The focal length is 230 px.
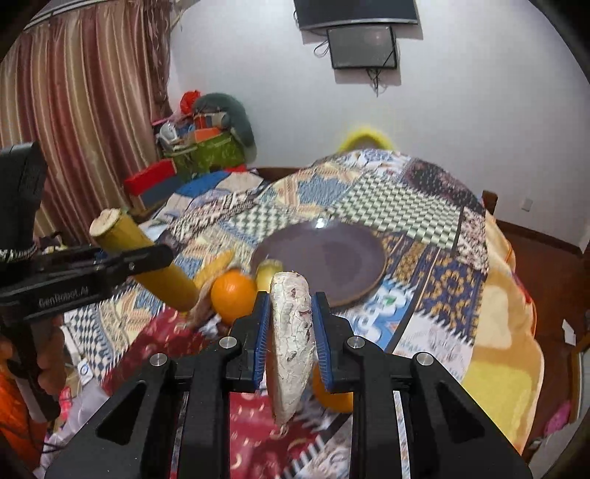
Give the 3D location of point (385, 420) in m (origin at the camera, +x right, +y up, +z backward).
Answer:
(0.024, -0.044, -0.041)

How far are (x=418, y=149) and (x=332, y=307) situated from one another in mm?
1350

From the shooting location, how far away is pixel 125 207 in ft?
4.825

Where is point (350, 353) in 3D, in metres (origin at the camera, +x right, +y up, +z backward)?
(0.021, -0.037, -0.070)

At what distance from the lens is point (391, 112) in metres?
1.106

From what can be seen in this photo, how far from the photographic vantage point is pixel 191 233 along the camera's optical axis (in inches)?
18.20

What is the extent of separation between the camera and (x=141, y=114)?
133.8 centimetres

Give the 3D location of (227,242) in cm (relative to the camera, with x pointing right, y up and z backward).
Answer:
(-10.5, 0.4, -38.8)

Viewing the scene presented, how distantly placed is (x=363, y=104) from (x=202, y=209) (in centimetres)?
121.0

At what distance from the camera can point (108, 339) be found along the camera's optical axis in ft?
0.792

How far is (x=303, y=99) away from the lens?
130.5cm

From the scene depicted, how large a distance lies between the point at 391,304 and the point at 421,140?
1314 mm

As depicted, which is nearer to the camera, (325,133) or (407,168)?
(407,168)

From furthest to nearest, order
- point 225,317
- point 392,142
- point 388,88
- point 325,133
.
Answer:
point 325,133 > point 392,142 > point 388,88 > point 225,317

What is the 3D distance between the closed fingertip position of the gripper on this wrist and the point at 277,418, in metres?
0.064

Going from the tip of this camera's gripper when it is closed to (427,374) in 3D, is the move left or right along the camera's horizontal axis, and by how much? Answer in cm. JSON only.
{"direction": "right", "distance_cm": 4.3}

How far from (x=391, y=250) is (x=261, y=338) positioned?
30.6 cm

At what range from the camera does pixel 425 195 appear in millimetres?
467

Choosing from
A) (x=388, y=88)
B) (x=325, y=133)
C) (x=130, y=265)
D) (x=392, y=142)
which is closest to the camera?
(x=130, y=265)

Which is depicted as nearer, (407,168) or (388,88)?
(407,168)

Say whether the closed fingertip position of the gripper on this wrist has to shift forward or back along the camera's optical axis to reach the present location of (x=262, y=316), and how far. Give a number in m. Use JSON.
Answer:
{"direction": "back", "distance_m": 0.034}

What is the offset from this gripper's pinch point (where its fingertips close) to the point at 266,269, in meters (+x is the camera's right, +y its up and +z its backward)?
(-0.025, 0.008, -0.121)

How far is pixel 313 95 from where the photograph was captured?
4.142 feet

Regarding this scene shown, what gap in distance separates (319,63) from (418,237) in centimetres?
134.8

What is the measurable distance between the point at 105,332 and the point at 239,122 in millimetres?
1637

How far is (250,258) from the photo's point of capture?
35.7 centimetres
